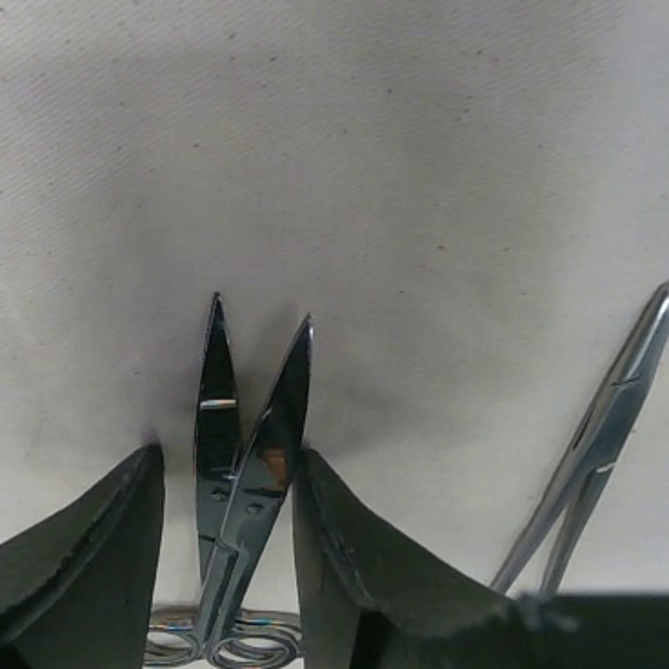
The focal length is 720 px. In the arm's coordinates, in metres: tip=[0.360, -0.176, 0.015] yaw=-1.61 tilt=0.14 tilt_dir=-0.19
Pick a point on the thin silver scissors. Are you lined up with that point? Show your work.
Thin silver scissors: at (579, 480)
Where the gripper would land: (230, 461)
Offset right in the picture ≈ 0.074 m
Offset up in the picture ≈ -0.005 m
Picture right, in the arm's axes = (cos(yaw), sin(yaw)) = (cos(-1.61), sin(-1.61)) = (-0.039, -0.999)
Picture up, in the arm's axes = (-sin(yaw), cos(yaw)) = (0.999, -0.039)
Move = offset right * picture right + offset up * picture up = 0.074 * (-0.039, -0.999) + (-0.005) * (0.999, -0.039) = (-0.008, -0.074) m
New position = tip + move = (0.360, -0.176) + (-0.008, -0.074) = (0.352, -0.250) m
Length of the move = sqrt((-0.008)^2 + (-0.074)^2) = 0.074 m
Lined up (within 0.02 m)? 0.074 >= 0.02, so no
